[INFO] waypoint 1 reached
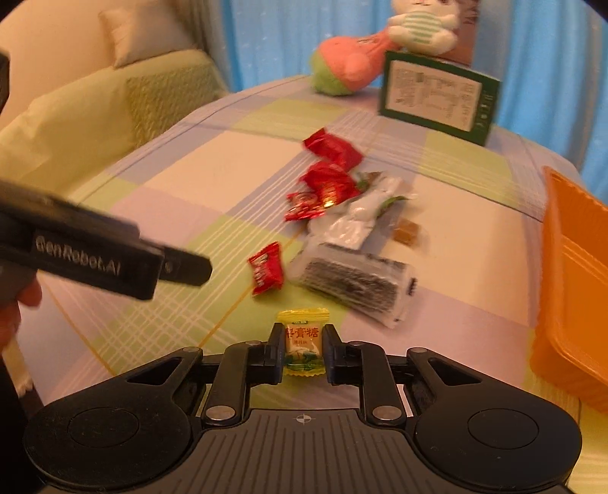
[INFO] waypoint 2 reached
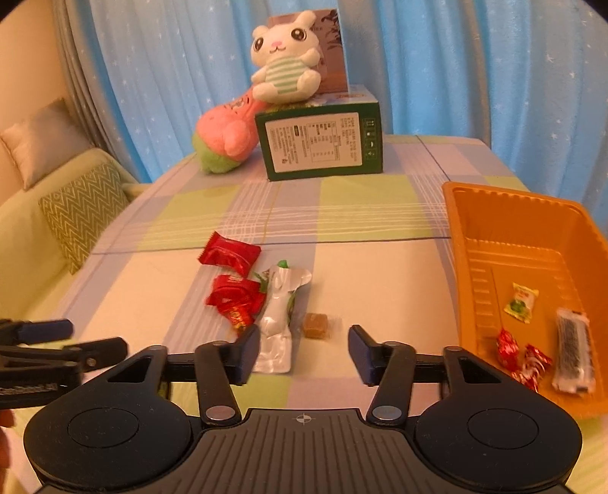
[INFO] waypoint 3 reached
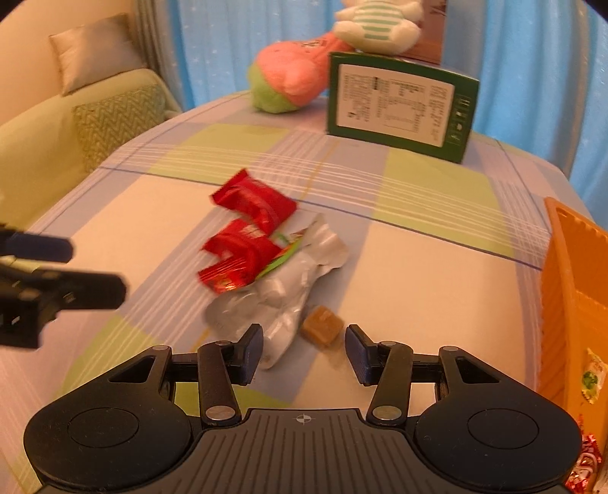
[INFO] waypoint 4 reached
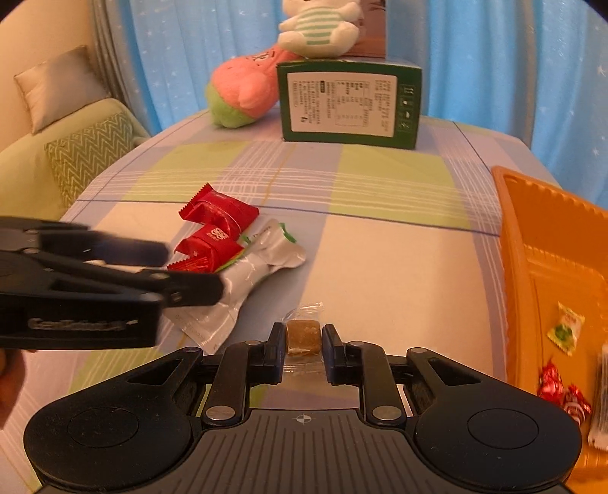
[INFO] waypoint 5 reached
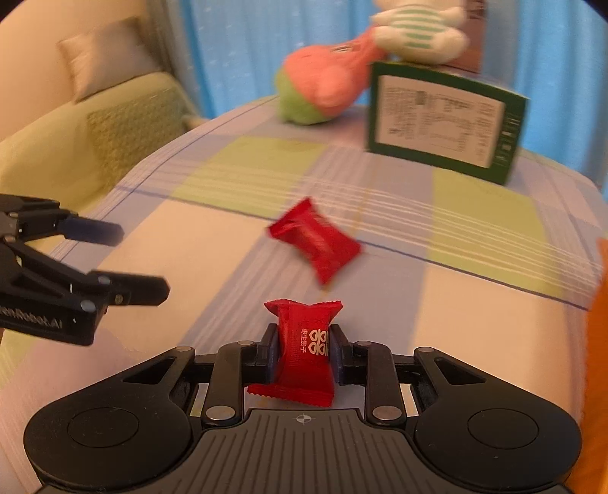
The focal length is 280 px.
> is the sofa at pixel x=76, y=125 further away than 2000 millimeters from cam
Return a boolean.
False
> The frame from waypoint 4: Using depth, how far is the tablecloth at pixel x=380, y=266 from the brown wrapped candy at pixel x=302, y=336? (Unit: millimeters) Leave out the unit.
114
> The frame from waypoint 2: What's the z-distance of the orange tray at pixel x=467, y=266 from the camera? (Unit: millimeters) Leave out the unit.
200
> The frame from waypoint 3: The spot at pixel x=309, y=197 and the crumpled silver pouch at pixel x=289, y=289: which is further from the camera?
spot at pixel x=309, y=197
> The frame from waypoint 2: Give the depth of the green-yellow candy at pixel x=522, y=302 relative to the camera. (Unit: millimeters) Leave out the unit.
216
